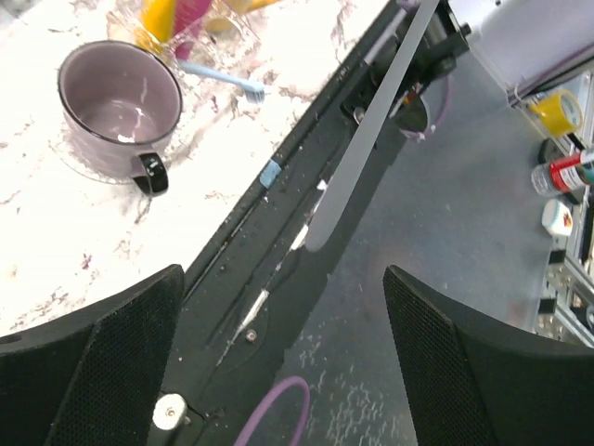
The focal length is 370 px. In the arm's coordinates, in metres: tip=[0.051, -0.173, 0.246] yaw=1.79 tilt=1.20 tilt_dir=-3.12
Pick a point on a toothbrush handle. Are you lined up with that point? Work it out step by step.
Toothbrush handle: at (195, 69)
Where the gripper would land if it went straight down: (177, 307)
Offset right in the image ≈ -0.018 m (measured parallel to the ground, though from here the point appears right of the landing spot)
Offset up in the image ≈ 0.208 m
Image right, in the arm's axes = (cos(yaw), sin(yaw)) = (cos(1.79), sin(1.79)) = (-0.217, 0.976)
Image up, in the arm's axes = (-sin(yaw), cos(yaw)) = (-0.976, -0.217)
Move = offset right * image right + offset up * image up = -0.018 * (-0.217, 0.976) + 0.208 * (-0.976, -0.217) = (-0.199, -0.063) m
New position = tip + move = (0.051, -0.173) + (-0.199, -0.063) = (-0.148, -0.236) m
Distance to move = sqrt((-0.199)^2 + (-0.063)^2) = 0.209 m
Lined up (within 0.02 m)? 0.209 >= 0.02, so no
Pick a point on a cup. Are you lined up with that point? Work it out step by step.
Cup: at (121, 95)
Where the gripper would land if it went straight down: (177, 307)
Offset right in the image ≈ -0.076 m
Offset up in the image ≈ 0.191 m
Image right, in the arm's axes = (cos(yaw), sin(yaw)) = (cos(1.79), sin(1.79)) = (-0.217, 0.976)
Image up, in the arm's axes = (-sin(yaw), cos(yaw)) = (-0.976, -0.217)
Move = offset right * image right + offset up * image up = -0.076 * (-0.217, 0.976) + 0.191 * (-0.976, -0.217) = (-0.170, -0.116) m
New position = tip + move = (0.051, -0.173) + (-0.170, -0.116) = (-0.119, -0.289) m
Distance to move = sqrt((-0.170)^2 + (-0.116)^2) = 0.206 m
Lined up (within 0.02 m)? 0.206 >= 0.02, so no
